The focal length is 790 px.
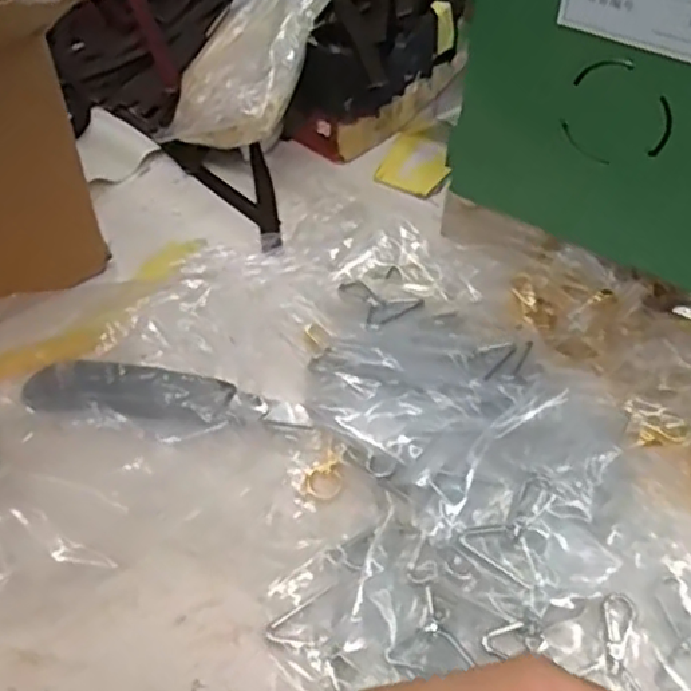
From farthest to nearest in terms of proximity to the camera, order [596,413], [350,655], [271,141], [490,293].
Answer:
[271,141], [490,293], [596,413], [350,655]

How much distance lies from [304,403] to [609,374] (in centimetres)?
19.5

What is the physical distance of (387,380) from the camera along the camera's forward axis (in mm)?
486

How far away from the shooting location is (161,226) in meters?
0.63

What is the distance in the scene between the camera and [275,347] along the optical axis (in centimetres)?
54.5

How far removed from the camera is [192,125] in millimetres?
637

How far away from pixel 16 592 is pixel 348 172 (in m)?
0.42

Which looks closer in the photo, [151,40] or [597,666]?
[597,666]

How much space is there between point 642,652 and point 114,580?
0.28 meters

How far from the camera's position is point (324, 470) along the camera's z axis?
1.591 feet

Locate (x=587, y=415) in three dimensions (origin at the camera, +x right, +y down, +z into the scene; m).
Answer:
(0.146, 0.043, 0.479)

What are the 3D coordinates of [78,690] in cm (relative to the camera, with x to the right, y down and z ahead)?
(-13.5, 17.4, 40.2)

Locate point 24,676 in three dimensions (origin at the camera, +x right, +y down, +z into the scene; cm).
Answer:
(-16.3, 16.8, 40.4)

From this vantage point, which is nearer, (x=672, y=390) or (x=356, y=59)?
(x=672, y=390)

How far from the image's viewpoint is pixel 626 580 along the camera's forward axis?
1.415 ft

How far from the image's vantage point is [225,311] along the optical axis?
573 mm

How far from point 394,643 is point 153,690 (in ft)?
0.41

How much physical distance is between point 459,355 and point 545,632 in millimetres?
167

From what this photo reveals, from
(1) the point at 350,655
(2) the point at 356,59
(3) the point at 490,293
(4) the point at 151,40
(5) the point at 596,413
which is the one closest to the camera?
(1) the point at 350,655

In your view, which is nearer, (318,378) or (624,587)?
(624,587)

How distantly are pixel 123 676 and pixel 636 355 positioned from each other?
0.36 metres

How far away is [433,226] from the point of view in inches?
24.94

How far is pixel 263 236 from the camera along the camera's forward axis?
0.62 metres
